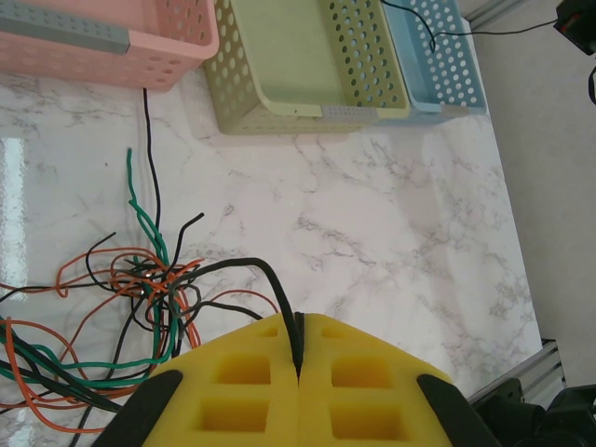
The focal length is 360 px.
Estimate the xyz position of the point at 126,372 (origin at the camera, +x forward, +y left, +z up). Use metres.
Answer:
(0.260, 0.123, -0.108)

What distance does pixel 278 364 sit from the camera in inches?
2.67

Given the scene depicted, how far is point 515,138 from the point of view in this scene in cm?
78.7

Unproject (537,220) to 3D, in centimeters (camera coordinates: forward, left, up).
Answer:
(75.7, -50.8, 0.5)

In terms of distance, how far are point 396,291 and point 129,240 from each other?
32.2cm

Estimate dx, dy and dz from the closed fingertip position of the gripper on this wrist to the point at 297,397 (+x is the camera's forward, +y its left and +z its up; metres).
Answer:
(-0.035, 0.001, 0.001)

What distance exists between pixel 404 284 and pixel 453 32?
40.1 cm

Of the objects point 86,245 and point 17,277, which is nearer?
point 17,277

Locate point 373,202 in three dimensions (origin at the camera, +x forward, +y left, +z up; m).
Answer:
(0.468, -0.100, 0.026)

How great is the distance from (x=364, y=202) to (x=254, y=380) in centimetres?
39.8

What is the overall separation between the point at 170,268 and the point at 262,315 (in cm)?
9.9

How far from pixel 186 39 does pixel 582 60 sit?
2.534 ft

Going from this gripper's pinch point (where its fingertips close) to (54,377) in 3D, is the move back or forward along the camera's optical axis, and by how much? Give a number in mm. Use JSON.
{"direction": "forward", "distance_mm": 133}

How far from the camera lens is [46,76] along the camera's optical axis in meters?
0.26

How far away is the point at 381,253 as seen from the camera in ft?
1.50

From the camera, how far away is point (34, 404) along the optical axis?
0.22 m

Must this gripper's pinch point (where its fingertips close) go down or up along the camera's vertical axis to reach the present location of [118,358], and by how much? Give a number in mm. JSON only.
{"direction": "down", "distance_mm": 67}

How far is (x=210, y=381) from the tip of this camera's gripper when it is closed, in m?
0.04

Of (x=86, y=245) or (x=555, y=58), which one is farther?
(x=555, y=58)

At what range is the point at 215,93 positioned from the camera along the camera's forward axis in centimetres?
33.7

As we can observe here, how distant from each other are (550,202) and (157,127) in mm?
771

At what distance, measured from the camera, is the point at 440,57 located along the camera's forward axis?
57.9cm

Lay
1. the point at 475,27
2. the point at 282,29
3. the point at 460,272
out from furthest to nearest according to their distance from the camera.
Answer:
the point at 475,27 > the point at 460,272 > the point at 282,29

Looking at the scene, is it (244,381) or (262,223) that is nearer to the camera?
(244,381)

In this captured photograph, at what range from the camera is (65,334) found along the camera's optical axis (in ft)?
0.80

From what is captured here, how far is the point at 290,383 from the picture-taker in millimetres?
63

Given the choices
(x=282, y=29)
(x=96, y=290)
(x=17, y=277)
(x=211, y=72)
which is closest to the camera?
(x=17, y=277)
